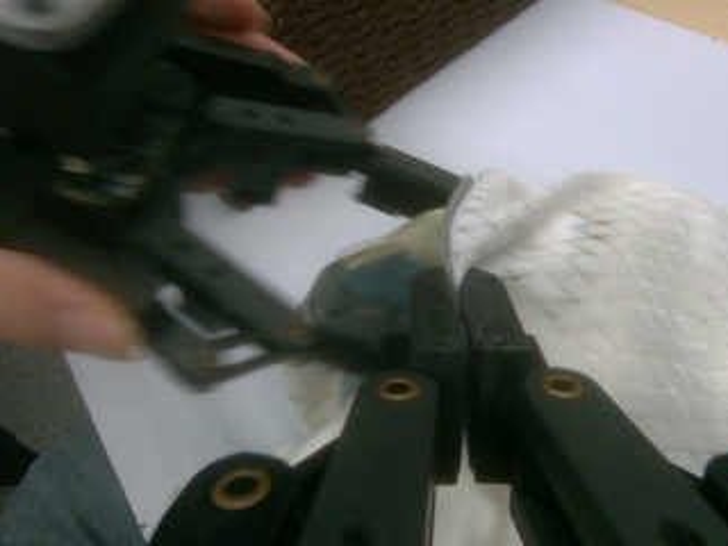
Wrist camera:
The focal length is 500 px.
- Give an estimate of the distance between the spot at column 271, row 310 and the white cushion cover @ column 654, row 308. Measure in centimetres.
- Roughly 10.9 centimetres in a straight line.
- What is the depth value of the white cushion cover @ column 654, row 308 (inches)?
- 5.5 inches from the camera.
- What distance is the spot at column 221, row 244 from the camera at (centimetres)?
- 34.5 centimetres from the camera.
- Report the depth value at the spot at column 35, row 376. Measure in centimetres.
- I'd estimate 115.6 centimetres.
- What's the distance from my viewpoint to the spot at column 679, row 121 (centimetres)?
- 30.9 centimetres or so.
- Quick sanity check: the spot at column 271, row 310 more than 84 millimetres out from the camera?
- Yes
